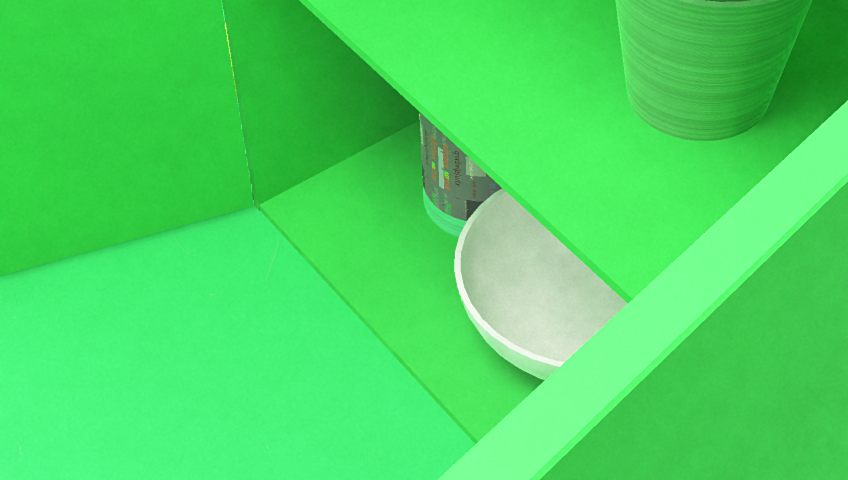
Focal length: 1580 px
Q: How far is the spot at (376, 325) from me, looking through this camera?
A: 0.827 m from the camera.
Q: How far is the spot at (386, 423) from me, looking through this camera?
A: 0.791 m from the camera.
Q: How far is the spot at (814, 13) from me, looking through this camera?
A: 0.679 m from the camera.
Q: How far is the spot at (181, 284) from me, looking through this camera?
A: 0.856 m from the camera.
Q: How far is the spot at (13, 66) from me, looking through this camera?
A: 0.765 m from the camera.
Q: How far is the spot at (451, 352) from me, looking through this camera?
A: 0.813 m from the camera.
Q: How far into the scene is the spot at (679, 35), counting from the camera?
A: 0.581 m.
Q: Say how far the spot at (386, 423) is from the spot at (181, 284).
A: Looks like 0.147 m.
